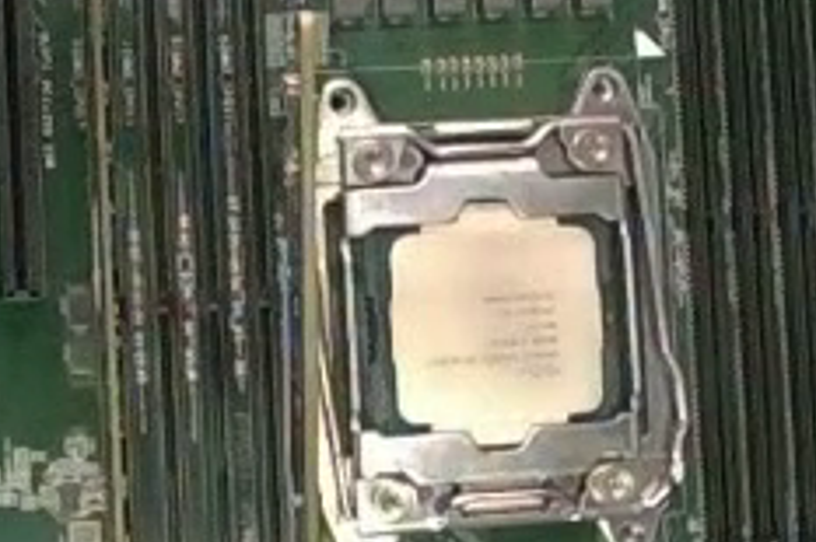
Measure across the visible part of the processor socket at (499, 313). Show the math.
Physical span ≈ 8.2 cm
Endpoints: (493, 124), (506, 522)
Span in pixels = √((506 − 493)² + (522 − 124)²) = 398 px
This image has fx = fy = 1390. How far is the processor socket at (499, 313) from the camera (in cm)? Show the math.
Depth = focal length × physical span / span in pixels = 1390 × 8.2 / 398 = 28.6 cm
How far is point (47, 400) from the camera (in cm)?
28.4
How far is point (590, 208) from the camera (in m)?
0.29
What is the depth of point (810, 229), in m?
0.29
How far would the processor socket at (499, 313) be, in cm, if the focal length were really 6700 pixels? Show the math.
Depth = focal length × physical span / span in pixels = 6700 × 8.2 / 398 = 138.0 cm
